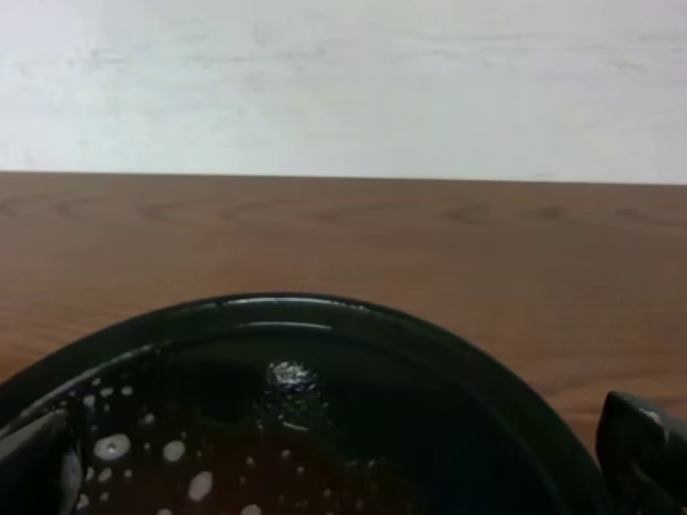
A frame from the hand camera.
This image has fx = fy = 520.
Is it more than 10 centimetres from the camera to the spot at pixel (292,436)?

yes

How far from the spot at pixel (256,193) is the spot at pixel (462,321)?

30.3 centimetres

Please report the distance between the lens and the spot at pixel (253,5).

52.7 centimetres

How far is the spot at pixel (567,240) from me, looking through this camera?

49.0 centimetres

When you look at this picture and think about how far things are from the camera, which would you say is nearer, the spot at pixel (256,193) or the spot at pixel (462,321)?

the spot at pixel (462,321)

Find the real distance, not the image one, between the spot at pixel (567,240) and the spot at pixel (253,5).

38.7 centimetres

